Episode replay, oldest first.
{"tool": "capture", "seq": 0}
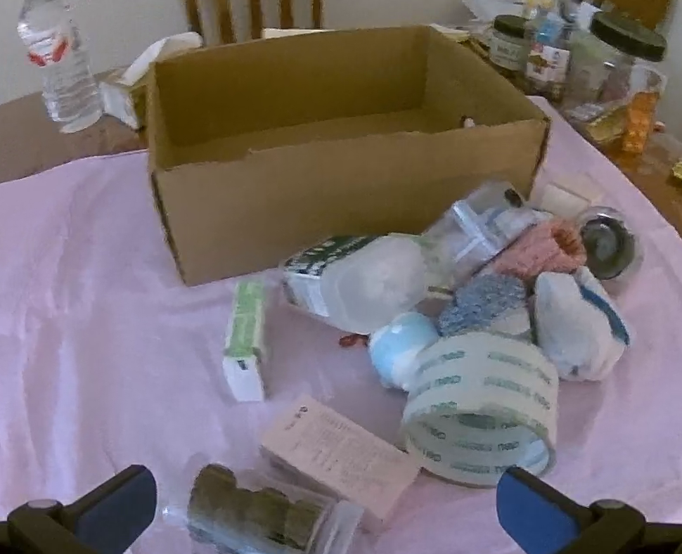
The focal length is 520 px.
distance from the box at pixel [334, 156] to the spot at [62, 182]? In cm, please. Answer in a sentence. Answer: The segment joining the box at pixel [334, 156] and the spot at [62, 182] has a length of 32.9 centimeters.
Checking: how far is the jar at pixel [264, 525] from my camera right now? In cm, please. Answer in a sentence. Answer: The jar at pixel [264, 525] lies at roughly 21.9 centimeters from the camera.
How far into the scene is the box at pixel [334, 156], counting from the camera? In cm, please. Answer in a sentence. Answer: The z-distance from the camera to the box at pixel [334, 156] is 33.4 centimeters.
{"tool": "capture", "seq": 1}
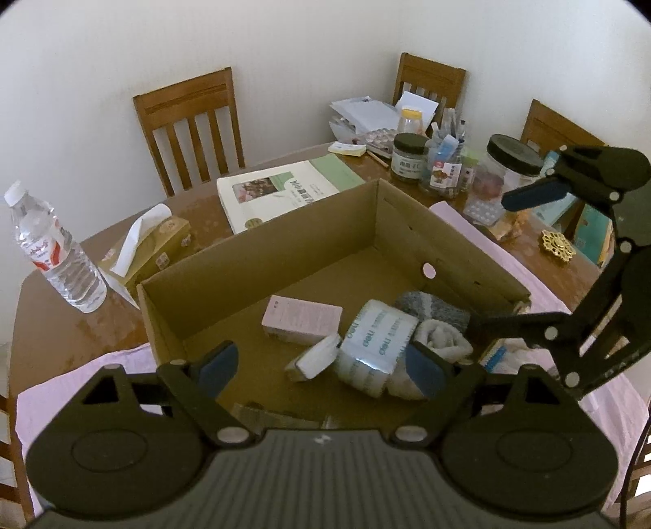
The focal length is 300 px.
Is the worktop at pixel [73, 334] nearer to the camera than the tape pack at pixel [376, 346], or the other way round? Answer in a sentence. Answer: Checking the tape pack at pixel [376, 346] against the worktop at pixel [73, 334], the one with less depth is the tape pack.
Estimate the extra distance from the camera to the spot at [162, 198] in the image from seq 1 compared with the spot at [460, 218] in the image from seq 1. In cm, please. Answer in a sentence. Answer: From the camera, the spot at [162, 198] in the image from seq 1 is more distant than the spot at [460, 218] in the image from seq 1 by 66.6 centimeters.
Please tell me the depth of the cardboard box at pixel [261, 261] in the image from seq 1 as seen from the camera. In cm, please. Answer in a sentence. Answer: Along the camera's viewing axis, the cardboard box at pixel [261, 261] in the image from seq 1 is 31.3 centimeters out.
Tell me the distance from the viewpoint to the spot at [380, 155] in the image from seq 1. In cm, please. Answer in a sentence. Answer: Measured from the camera, the spot at [380, 155] in the image from seq 1 is 60.2 centimeters away.
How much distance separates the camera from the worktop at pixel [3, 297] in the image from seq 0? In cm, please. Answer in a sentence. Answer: The worktop at pixel [3, 297] in the image from seq 0 is at a depth of 37.7 centimeters.
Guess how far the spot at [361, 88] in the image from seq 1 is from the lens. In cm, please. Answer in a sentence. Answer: Seen from the camera, the spot at [361, 88] in the image from seq 1 lies at a depth of 125.3 centimeters.
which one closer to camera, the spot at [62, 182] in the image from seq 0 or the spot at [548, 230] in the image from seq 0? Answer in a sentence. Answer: The spot at [62, 182] in the image from seq 0 and the spot at [548, 230] in the image from seq 0 differ in depth, and the closer of them is the spot at [548, 230] in the image from seq 0.
